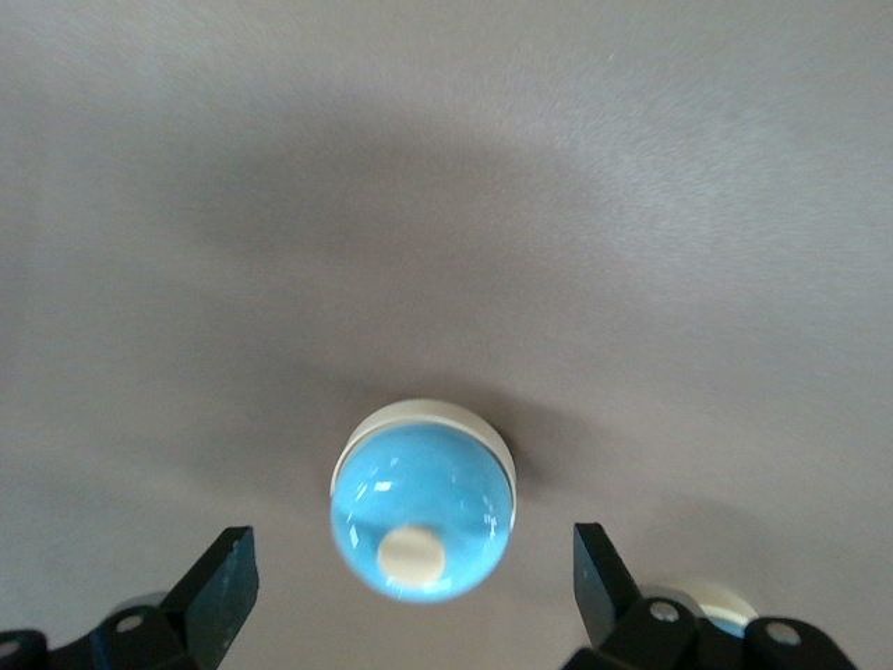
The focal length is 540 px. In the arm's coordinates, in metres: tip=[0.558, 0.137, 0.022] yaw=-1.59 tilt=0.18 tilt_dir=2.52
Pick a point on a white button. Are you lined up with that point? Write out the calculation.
White button: at (413, 552)
Going straight down, the gripper lands at: (414, 533)
Offset right in the picture ≈ 0.002 m
Offset up in the picture ≈ 0.003 m
Picture right, in the arm's axes = (cos(yaw), sin(yaw)) = (cos(-1.59), sin(-1.59)) = (-0.019, -1.000)
Picture up, in the arm's axes = (-sin(yaw), cos(yaw)) = (1.000, -0.019)
Move = offset right × picture right + offset up × picture up = 0.002 × (-0.019, -1.000) + 0.003 × (1.000, -0.019) = (0.003, -0.002) m
Goal = tip + move = (0.558, 0.137) + (0.003, -0.002) = (0.561, 0.135) m
Distance to move = √(0.003² + (-0.002)²) = 0.004 m
Lined up (within 0.02 m)? 0.004 < 0.02, so yes
